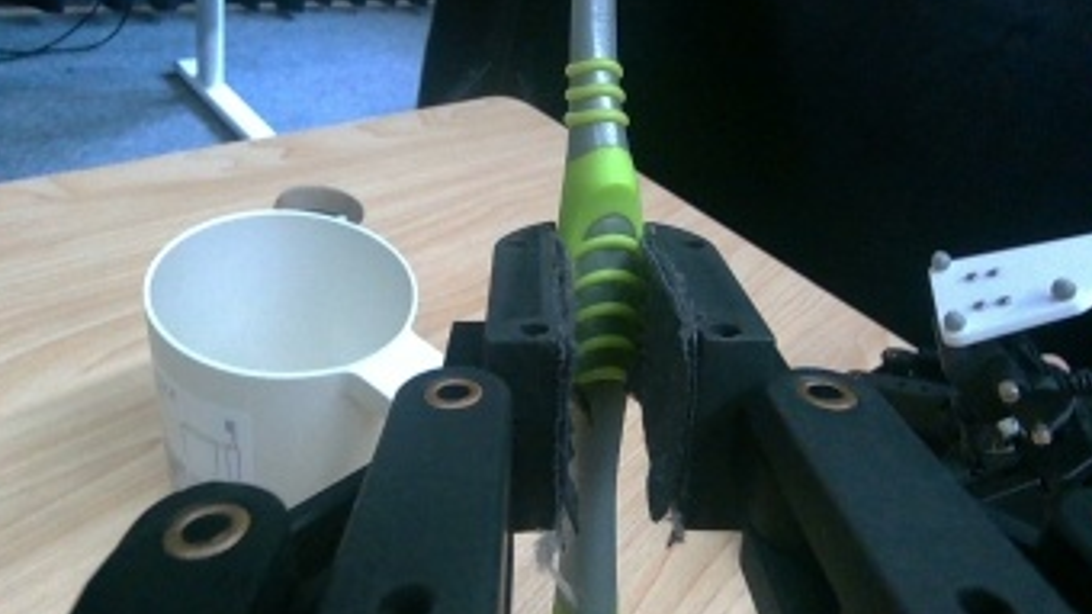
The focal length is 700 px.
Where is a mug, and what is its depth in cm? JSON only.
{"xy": [274, 345], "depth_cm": 24.8}
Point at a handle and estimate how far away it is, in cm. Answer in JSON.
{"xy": [598, 249], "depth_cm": 10.4}
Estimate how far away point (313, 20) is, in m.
2.357
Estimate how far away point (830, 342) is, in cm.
43.4
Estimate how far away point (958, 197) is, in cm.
110.2
